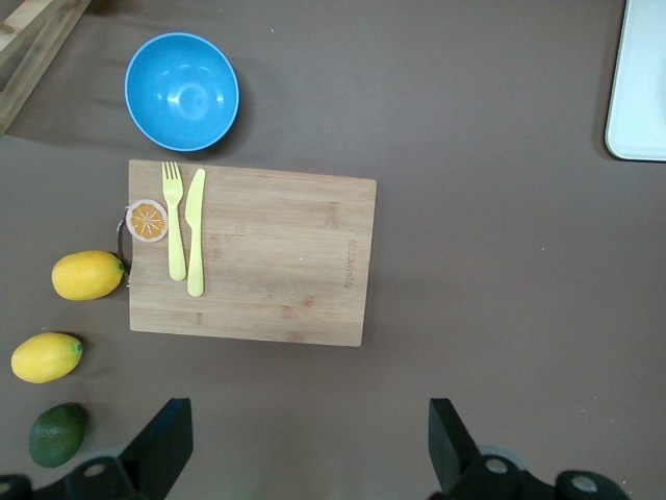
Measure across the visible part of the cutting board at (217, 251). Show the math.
Real span ≈ 32.1 cm
Edge pixels: (134, 244), (368, 264)
Span in the image = √((368 - 134)² + (264 - 244)²) = 235 px
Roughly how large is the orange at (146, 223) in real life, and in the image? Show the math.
Real span ≈ 5.7 cm
Edge pixels: (146, 199), (146, 242)
Span in the image = 242 - 199 = 43 px
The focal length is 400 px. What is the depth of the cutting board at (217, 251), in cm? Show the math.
Depth = focal length × real span / span in the image = 400 × 32.1 / 235 = 54.6 cm
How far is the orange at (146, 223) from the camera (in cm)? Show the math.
Depth = focal length × real span / span in the image = 400 × 5.7 / 43 = 53.0 cm
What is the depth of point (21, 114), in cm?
52.1
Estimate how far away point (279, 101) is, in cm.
53.2
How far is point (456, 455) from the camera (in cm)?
11.4
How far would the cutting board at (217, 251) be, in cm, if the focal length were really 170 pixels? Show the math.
Depth = focal length × real span / span in the image = 170 × 32.1 / 235 = 23.2 cm
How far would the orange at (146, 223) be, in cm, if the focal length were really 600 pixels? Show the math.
Depth = focal length × real span / span in the image = 600 × 5.7 / 43 = 79.5 cm
